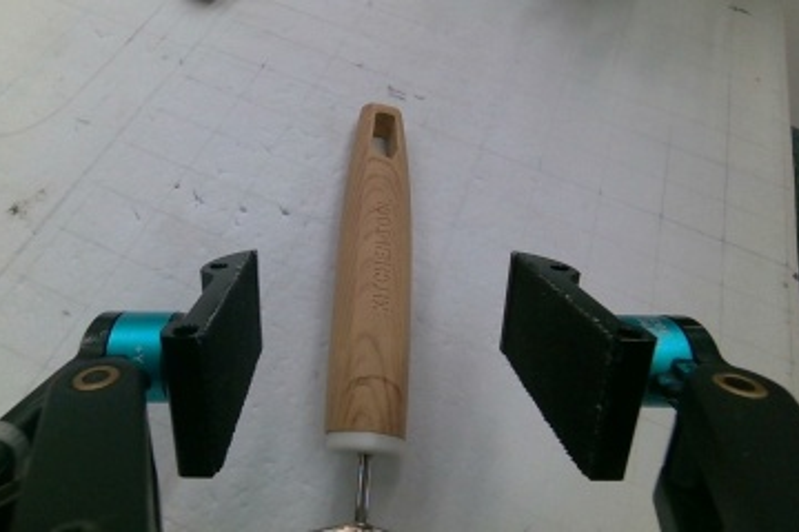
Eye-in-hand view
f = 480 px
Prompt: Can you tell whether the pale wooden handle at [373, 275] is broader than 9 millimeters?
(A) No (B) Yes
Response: B

